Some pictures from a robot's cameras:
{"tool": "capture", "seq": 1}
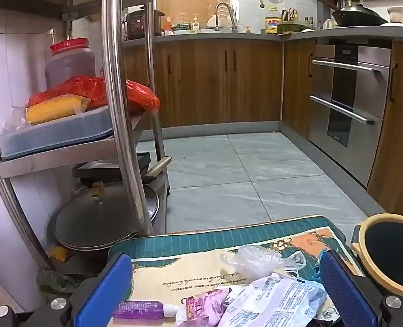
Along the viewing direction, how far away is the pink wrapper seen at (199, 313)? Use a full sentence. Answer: Measured from the camera, the pink wrapper seen at (199, 313) is 26.5 centimeters away.
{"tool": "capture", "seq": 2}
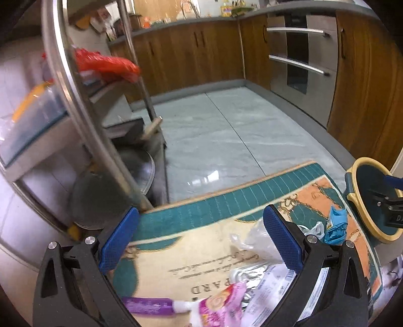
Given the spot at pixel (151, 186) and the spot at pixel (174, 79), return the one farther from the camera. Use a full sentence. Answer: Comparing how far the spot at pixel (151, 186) and the spot at pixel (174, 79) are from the camera, the farther is the spot at pixel (174, 79).
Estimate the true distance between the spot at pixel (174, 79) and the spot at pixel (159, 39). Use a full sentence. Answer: In the real scene, the spot at pixel (174, 79) and the spot at pixel (159, 39) are separated by 42.7 centimeters, point to point.
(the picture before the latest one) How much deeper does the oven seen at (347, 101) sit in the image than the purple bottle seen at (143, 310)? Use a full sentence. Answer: From the camera, the oven seen at (347, 101) is more distant than the purple bottle seen at (143, 310) by 59.5 centimeters.
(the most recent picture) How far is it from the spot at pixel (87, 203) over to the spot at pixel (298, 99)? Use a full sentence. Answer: Measured point to point, the spot at pixel (87, 203) and the spot at pixel (298, 99) are 114.4 centimeters apart.
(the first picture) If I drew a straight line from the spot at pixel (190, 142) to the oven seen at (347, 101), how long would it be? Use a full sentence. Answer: The distance from the spot at pixel (190, 142) to the oven seen at (347, 101) is 109.7 centimeters.
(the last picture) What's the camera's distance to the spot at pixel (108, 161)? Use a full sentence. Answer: Looking through the camera, the spot at pixel (108, 161) is about 20.8 centimeters away.
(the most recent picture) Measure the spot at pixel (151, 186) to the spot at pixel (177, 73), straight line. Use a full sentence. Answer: Between the spot at pixel (151, 186) and the spot at pixel (177, 73), the distance is 126.0 centimeters.
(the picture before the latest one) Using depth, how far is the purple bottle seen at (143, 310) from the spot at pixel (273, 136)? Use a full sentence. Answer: distance from the purple bottle seen at (143, 310) to the spot at pixel (273, 136) is roughly 164.9 centimeters
